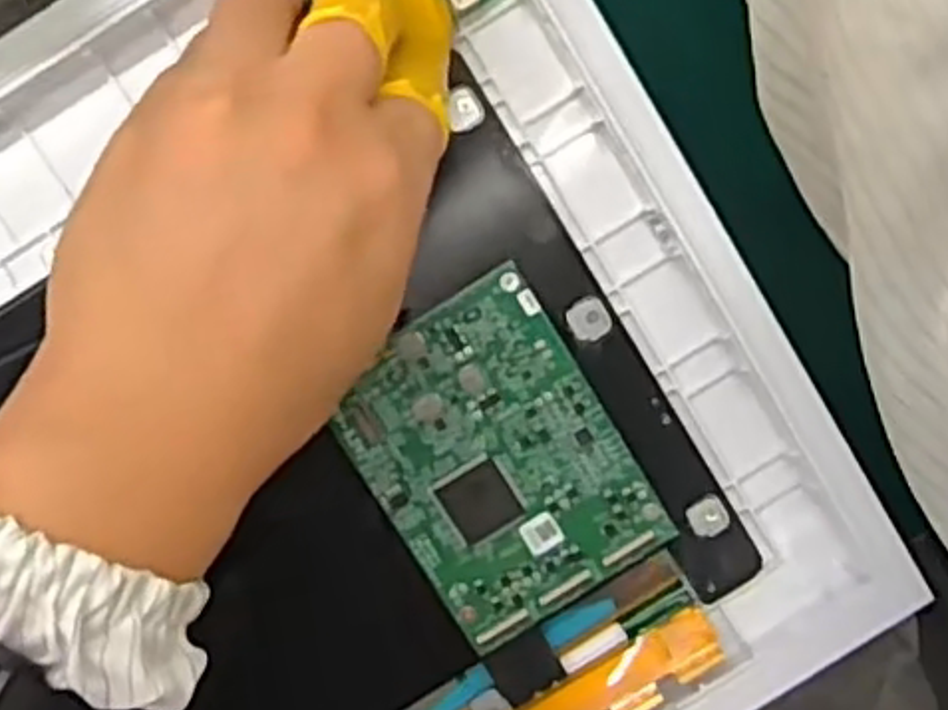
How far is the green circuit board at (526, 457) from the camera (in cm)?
33.7
